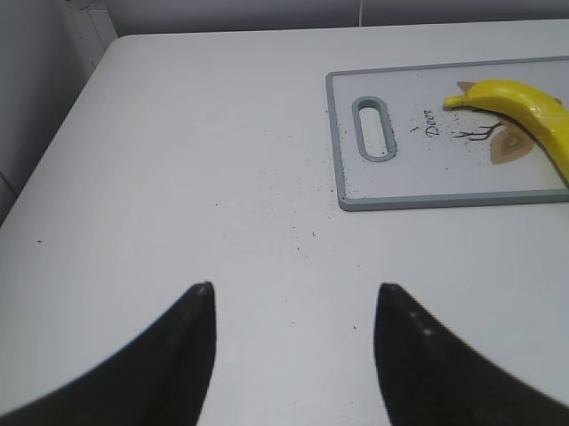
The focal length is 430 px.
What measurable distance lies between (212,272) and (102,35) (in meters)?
0.507

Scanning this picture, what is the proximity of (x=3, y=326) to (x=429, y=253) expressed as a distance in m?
0.375

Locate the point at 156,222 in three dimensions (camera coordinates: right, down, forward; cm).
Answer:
(-13.1, 2.3, 43.7)

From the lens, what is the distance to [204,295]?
107mm

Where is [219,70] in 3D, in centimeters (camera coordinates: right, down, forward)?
(-9.4, -17.9, 60.5)

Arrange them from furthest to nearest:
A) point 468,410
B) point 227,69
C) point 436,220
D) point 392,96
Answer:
1. point 227,69
2. point 392,96
3. point 436,220
4. point 468,410

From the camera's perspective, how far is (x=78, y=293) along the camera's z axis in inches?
15.38

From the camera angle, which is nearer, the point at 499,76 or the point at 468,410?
the point at 468,410

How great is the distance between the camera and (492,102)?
482 millimetres

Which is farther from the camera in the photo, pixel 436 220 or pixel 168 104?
pixel 168 104

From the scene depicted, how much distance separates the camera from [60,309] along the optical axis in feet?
1.251

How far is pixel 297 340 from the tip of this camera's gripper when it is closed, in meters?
0.241

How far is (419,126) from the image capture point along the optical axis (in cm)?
49.2

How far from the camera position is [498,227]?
0.404m

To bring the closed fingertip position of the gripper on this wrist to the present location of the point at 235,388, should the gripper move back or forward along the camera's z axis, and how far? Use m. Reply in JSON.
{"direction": "forward", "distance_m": 0.207}

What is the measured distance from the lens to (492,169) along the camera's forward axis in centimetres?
44.3

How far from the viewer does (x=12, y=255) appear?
42.3 cm

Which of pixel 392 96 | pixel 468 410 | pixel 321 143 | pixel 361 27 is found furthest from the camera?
pixel 361 27

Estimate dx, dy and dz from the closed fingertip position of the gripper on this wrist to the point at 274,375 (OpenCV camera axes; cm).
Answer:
(-1.2, 10.1, 21.1)

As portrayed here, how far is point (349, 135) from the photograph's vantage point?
49.3cm

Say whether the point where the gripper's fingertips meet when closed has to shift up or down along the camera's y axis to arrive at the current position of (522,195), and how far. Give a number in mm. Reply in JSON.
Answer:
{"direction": "up", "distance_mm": 36}

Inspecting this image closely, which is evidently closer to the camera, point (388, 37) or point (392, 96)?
point (392, 96)

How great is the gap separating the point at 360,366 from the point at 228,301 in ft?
0.396

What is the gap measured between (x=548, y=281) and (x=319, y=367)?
0.669 feet

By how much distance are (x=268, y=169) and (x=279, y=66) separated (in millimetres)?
196

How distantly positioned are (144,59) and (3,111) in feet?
0.696

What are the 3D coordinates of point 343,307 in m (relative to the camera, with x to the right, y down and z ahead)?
(0.047, 0.090, 0.363)
